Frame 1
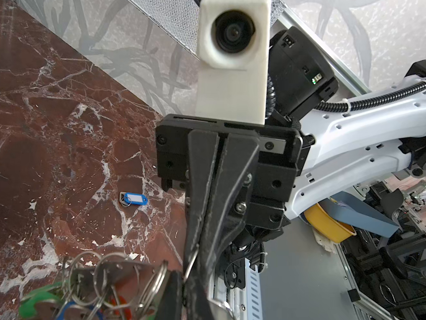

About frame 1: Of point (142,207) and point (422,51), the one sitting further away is point (422,51).
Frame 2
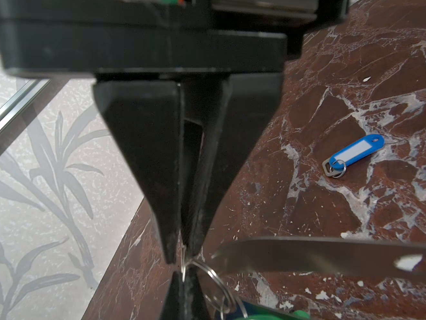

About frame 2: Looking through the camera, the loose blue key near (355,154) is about 24 centimeters away.
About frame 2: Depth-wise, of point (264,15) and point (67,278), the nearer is point (264,15).
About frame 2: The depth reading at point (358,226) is 20 centimeters.
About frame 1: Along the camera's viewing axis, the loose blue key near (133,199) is 39 centimeters out.
